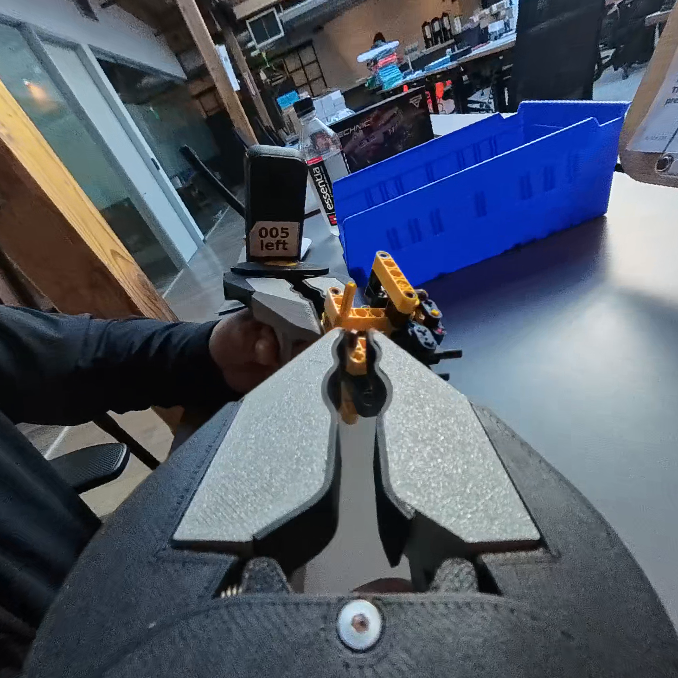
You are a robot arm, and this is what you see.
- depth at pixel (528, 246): 0.41 metres
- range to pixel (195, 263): 4.72 metres
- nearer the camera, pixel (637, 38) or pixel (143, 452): Pixel (143, 452)
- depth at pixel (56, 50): 3.98 metres
